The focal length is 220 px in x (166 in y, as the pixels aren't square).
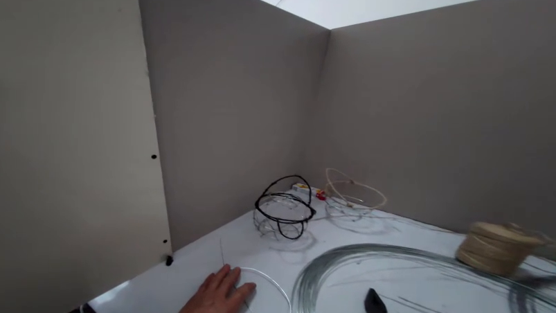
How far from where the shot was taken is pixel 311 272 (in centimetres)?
43.7

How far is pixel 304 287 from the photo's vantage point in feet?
1.309

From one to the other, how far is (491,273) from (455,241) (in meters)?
0.099

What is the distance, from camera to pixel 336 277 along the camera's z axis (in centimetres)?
44.2

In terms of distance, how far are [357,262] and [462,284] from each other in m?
0.170

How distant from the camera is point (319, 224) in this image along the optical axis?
2.075ft

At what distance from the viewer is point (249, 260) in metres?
0.430

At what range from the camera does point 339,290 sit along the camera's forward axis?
1.355 ft

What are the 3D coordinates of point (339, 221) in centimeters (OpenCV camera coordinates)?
(15.4, 23.8, 66.3)

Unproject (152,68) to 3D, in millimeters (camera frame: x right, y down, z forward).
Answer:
(-158, -152, 260)

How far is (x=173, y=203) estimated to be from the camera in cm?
36.0

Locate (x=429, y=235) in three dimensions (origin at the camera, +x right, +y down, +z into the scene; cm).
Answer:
(34.5, 25.9, 65.6)

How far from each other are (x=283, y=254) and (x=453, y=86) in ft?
2.889

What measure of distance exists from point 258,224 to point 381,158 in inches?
20.08

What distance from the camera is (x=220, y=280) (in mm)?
344

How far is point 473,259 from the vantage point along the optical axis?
0.548 meters
